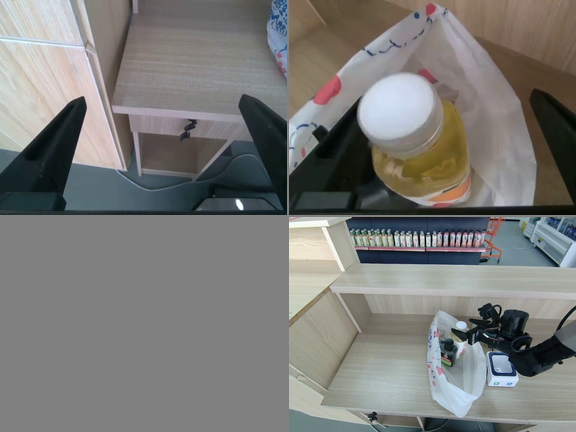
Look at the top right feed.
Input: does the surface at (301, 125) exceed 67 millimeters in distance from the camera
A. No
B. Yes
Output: B
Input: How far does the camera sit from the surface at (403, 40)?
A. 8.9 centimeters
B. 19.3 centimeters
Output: B
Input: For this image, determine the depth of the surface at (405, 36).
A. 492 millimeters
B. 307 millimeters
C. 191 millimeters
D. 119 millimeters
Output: C
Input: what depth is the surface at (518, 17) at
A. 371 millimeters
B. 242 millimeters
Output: B
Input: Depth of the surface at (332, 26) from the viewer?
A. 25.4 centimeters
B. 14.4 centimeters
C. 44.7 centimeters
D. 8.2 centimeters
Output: C
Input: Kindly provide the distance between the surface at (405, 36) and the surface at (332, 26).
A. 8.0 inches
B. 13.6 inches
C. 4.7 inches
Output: B
